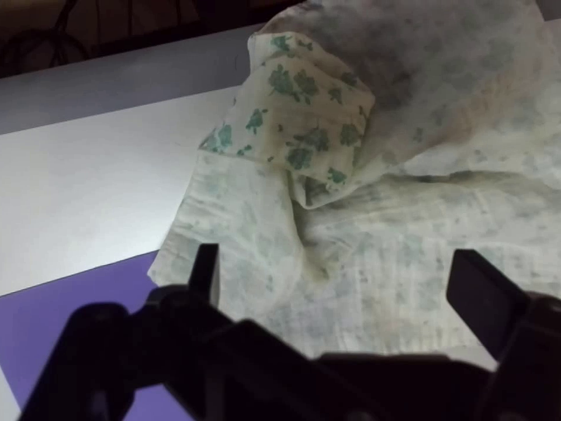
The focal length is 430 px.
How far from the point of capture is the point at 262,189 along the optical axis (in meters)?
0.244

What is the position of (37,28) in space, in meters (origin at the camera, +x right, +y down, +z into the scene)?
(-0.504, -0.377, 0.863)

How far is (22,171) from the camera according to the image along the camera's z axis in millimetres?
269

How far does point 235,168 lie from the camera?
249mm

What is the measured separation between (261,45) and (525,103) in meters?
0.169

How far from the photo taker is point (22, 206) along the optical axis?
0.273m

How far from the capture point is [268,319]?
0.962 feet

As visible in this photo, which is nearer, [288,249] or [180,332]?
[180,332]

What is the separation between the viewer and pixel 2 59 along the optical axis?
2.856ft

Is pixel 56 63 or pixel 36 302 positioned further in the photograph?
pixel 56 63

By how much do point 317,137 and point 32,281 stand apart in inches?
8.43

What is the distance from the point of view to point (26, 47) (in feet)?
2.841

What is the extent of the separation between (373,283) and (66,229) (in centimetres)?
20.8

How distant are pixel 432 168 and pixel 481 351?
0.141m

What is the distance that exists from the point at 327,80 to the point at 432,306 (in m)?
0.171

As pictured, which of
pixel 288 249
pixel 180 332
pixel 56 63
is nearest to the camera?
pixel 180 332

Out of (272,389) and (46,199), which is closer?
(272,389)

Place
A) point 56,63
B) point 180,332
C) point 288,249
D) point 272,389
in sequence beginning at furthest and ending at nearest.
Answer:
1. point 56,63
2. point 288,249
3. point 180,332
4. point 272,389

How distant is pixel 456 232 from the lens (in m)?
0.269

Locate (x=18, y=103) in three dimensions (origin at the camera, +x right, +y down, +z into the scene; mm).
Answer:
(-166, -67, 262)

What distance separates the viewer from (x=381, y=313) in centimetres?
29.9

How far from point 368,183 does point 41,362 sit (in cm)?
25.8

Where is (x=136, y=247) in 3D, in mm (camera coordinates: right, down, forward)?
(-97, 25, 284)
